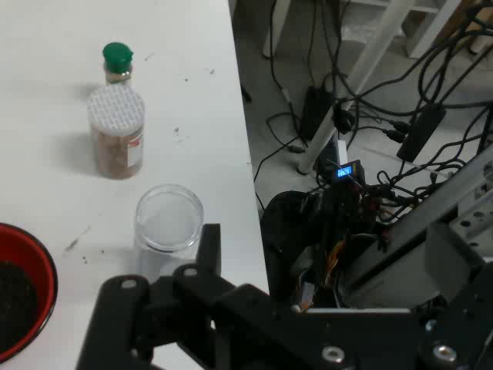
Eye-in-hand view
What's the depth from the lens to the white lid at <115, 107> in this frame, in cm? approximately 54.4 cm
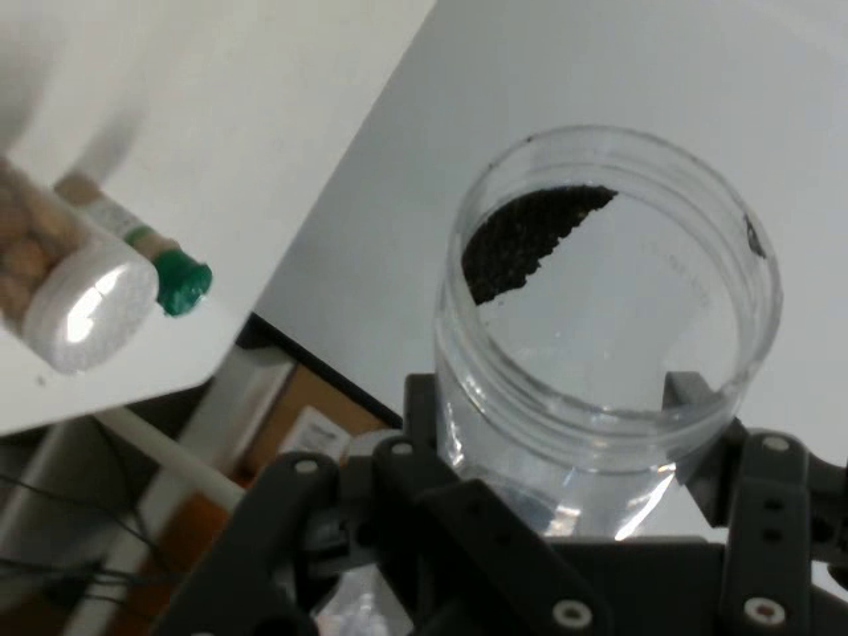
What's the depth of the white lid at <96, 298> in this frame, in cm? approximately 36.2 cm
